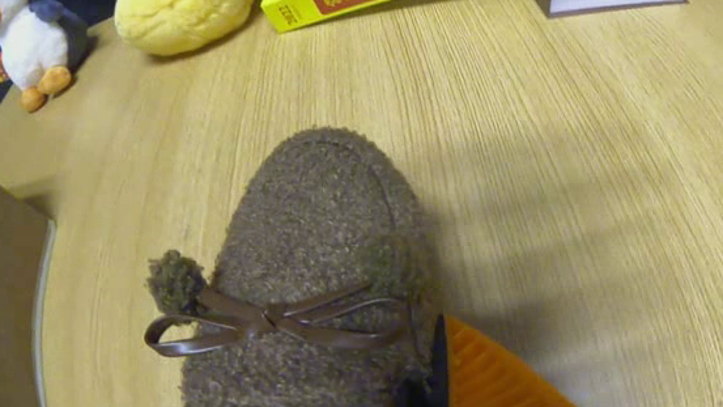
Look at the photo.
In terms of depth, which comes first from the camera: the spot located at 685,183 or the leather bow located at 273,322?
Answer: leather bow
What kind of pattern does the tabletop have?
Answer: Fine wood grain lines
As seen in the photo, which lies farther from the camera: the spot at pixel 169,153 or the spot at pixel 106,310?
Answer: spot at pixel 169,153
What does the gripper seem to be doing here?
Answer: Handling a fuzzy brown slipper
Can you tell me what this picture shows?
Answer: A fuzzy brown slipper or shoe with a shiny brown bow is seen close up over a light wooden surface, with a plush toy, a yellow soft-looking object and a yellow box behind it.
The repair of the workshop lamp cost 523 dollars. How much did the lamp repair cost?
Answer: 523 dollars
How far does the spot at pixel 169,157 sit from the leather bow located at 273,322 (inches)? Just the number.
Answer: 10.3
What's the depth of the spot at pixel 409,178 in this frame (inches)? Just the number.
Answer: 10.3
